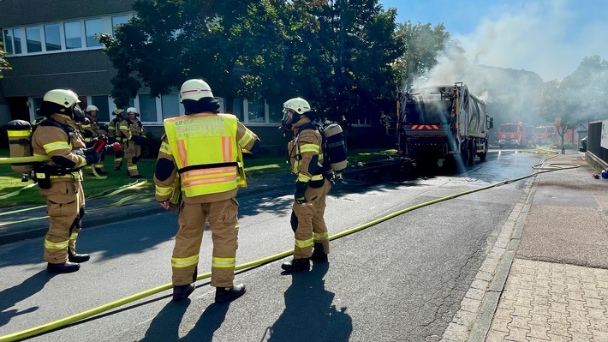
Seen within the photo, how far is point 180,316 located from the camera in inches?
139

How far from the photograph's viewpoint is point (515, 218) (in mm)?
7207

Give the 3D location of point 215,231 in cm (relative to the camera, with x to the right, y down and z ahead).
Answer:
(-82, 56, 387)

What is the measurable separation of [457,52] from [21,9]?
30631 mm

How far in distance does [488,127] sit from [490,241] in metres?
20.5

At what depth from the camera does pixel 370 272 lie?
4590mm

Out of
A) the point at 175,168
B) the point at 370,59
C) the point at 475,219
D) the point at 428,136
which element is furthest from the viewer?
the point at 370,59

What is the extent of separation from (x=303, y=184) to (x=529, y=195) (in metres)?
7.11

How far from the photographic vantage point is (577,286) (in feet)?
13.0

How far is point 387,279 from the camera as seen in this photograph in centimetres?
436

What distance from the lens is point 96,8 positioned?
21172mm

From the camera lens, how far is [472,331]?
3.19 metres

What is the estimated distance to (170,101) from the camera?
21.1 meters

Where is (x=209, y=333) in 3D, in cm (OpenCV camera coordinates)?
(-73, 125, 324)

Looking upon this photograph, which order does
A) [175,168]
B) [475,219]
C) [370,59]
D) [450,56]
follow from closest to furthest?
1. [175,168]
2. [475,219]
3. [370,59]
4. [450,56]

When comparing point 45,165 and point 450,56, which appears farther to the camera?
point 450,56

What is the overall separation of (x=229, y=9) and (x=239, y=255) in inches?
418

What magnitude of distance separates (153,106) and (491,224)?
18.6 meters

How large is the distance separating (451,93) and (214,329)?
583 inches

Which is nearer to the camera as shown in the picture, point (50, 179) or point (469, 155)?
point (50, 179)

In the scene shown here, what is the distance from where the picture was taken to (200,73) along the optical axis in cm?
1345

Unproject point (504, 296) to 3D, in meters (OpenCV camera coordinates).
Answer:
(1.81, 1.13, 3.79)

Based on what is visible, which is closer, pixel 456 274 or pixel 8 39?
pixel 456 274
